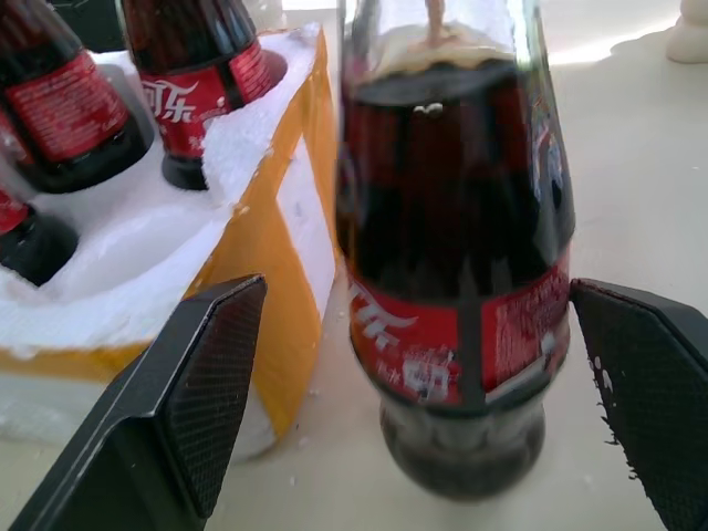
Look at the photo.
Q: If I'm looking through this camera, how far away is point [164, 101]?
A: The estimated depth of point [164, 101] from the camera is 6.0 in.
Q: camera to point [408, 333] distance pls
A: By my estimate, point [408, 333] is 3.4 in from the camera.
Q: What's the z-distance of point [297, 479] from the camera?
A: Measured from the camera, point [297, 479] is 5.9 in away.
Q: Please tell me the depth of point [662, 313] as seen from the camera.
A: From where the picture was taken, point [662, 313] is about 2.8 in away.
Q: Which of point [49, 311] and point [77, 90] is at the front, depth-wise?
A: Depth-wise, of point [49, 311] and point [77, 90], the nearer is point [49, 311].
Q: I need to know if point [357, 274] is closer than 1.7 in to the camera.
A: no
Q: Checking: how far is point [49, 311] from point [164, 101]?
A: The direct distance between point [49, 311] and point [164, 101] works out to 3.3 in.
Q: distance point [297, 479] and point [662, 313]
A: In the real scene, point [297, 479] and point [662, 313] are separated by 4.9 in, point to point.
